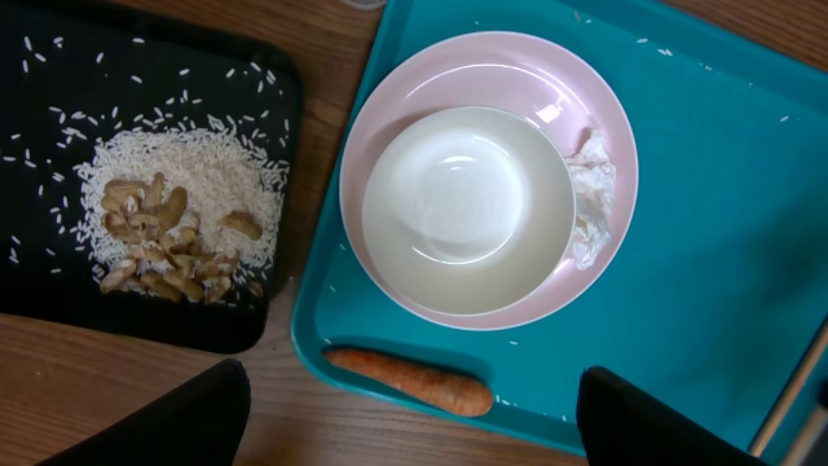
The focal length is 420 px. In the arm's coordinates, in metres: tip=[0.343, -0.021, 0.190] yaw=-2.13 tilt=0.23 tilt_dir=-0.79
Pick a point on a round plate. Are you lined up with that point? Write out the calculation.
Round plate: at (507, 71)
Where the gripper would land: (398, 221)
Error right in the image ≈ 0.066 m
Error up in the image ≈ 0.093 m
Image right, in the arm's axes = (cos(yaw), sin(yaw)) = (cos(-2.13), sin(-2.13)) = (-0.531, -0.848)
Image up, in the arm's axes = (-sin(yaw), cos(yaw)) = (0.848, -0.531)
Move = error right · image right + error up · image up = 0.066 · (-0.531, -0.848) + 0.093 · (0.848, -0.531) = (0.044, -0.105) m
Goal = tip + move = (0.343, -0.021) + (0.044, -0.105) = (0.387, -0.126) m
Length of the move = √(0.044² + (-0.105)²) = 0.114 m
Lined up (within 0.02 m)? 0.114 ≥ 0.02, so no
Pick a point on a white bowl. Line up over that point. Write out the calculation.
White bowl: at (470, 199)
Where the gripper would land: (398, 221)
Error right in the image ≈ 0.047 m
Error up in the image ≈ 0.014 m
Image right, in the arm's axes = (cos(yaw), sin(yaw)) = (cos(-2.13), sin(-2.13)) = (-0.531, -0.848)
Image up, in the arm's axes = (-sin(yaw), cos(yaw)) = (0.848, -0.531)
Move = error right · image right + error up · image up = 0.047 · (-0.531, -0.848) + 0.014 · (0.848, -0.531) = (-0.013, -0.047) m
Goal = tip + move = (0.343, -0.021) + (-0.013, -0.047) = (0.330, -0.068) m
Length of the move = √((-0.013)² + (-0.047)²) = 0.049 m
Lined up to begin with (within 0.02 m)? 0.049 ≥ 0.02, so no
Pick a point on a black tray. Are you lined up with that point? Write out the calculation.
Black tray: at (70, 83)
Where the gripper would land: (398, 221)
Error right in the image ≈ -0.202 m
Error up in the image ≈ 0.086 m
Image right, in the arm's axes = (cos(yaw), sin(yaw)) = (cos(-2.13), sin(-2.13)) = (-0.531, -0.848)
Image up, in the arm's axes = (-sin(yaw), cos(yaw)) = (0.848, -0.531)
Move = error right · image right + error up · image up = -0.202 · (-0.531, -0.848) + 0.086 · (0.848, -0.531) = (0.180, 0.126) m
Goal = tip + move = (0.343, -0.021) + (0.180, 0.126) = (0.523, 0.105) m
Length of the move = √(0.180² + 0.126²) = 0.220 m
Lined up (within 0.02 m)? 0.220 ≥ 0.02, so no
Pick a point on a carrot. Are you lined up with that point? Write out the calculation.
Carrot: at (444, 388)
Where the gripper would land: (398, 221)
Error right in the image ≈ 0.030 m
Error up in the image ≈ -0.117 m
Image right, in the arm's axes = (cos(yaw), sin(yaw)) = (cos(-2.13), sin(-2.13)) = (-0.531, -0.848)
Image up, in the arm's axes = (-sin(yaw), cos(yaw)) = (0.848, -0.531)
Move = error right · image right + error up · image up = 0.030 · (-0.531, -0.848) + (-0.117) · (0.848, -0.531) = (-0.115, 0.037) m
Goal = tip + move = (0.343, -0.021) + (-0.115, 0.037) = (0.228, 0.016) m
Length of the move = √((-0.115)² + 0.037²) = 0.121 m
Lined up (within 0.02 m)? 0.121 ≥ 0.02, so no
